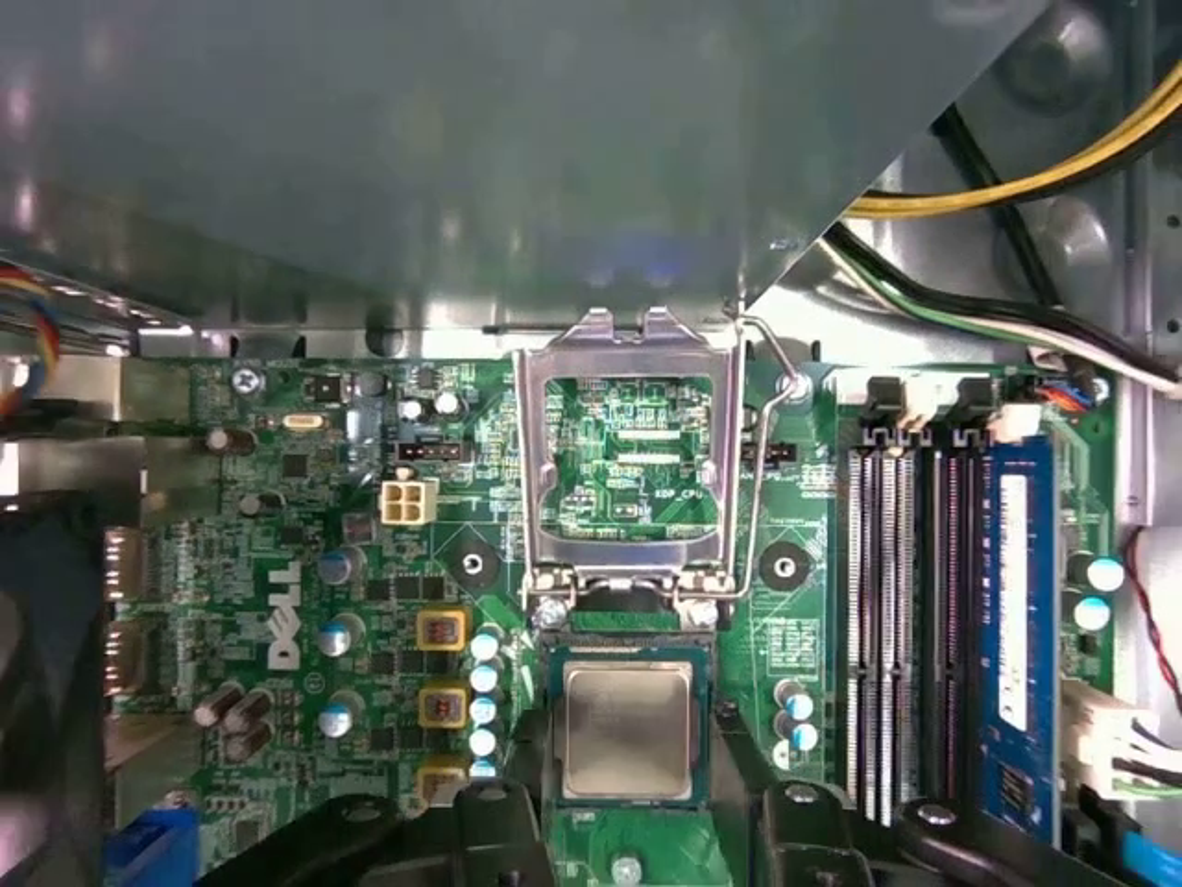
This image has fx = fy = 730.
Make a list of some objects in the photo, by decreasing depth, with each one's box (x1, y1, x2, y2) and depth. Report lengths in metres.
green motherboard: [113, 360, 1114, 885], 0.175 m
cylindrical capacitor: [238, 492, 286, 517], 0.173 m
cylindrical capacitor: [223, 689, 273, 734], 0.172 m
cylindrical capacitor: [469, 623, 504, 663], 0.170 m
cylindrical capacitor: [316, 545, 366, 586], 0.170 m
cylindrical capacitor: [469, 658, 502, 695], 0.169 m
cylindrical capacitor: [318, 691, 364, 739], 0.169 m
cylindrical capacitor: [318, 614, 364, 658], 0.169 m
cylindrical capacitor: [469, 695, 499, 726], 0.168 m
cylindrical capacitor: [1067, 553, 1127, 593], 0.168 m
cylindrical capacitor: [434, 390, 467, 419], 0.167 m
cylindrical capacitor: [205, 427, 257, 456], 0.167 m
cylindrical capacitor: [194, 682, 244, 728], 0.167 m
cylindrical capacitor: [223, 721, 273, 763], 0.166 m
cylindrical capacitor: [397, 399, 432, 423], 0.166 m
white power connector: [1060, 678, 1158, 800], 0.153 m
blue RAM module: [977, 436, 1060, 844], 0.151 m
metal CPU socket bracket: [513, 307, 744, 604], 0.150 m
gray metal panel: [0, 0, 1043, 327], 0.081 m

